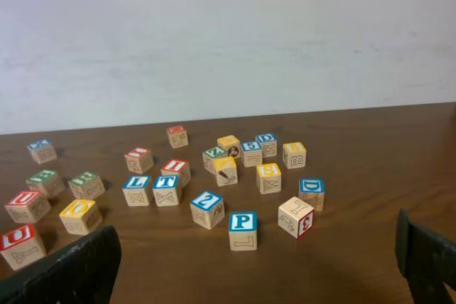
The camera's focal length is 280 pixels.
Q1. Pushing the red-faced cube at pixel [28, 206] from its right side in the image, would it travel toward the edge or the middle of the photo? Return JSON.
A1. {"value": "the edge"}

Q2. If you had to nudge the red-faced cube at pixel [28, 206] into the gripper's reach, which direction, left or right, in the camera frame would you nudge it? Return JSON.
A2. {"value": "right"}

Q3. For the slowest grab of the pale wooden cube at pixel [81, 216], should the gripper parked at the left or right edge of the picture be used? Return JSON.
A3. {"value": "right"}

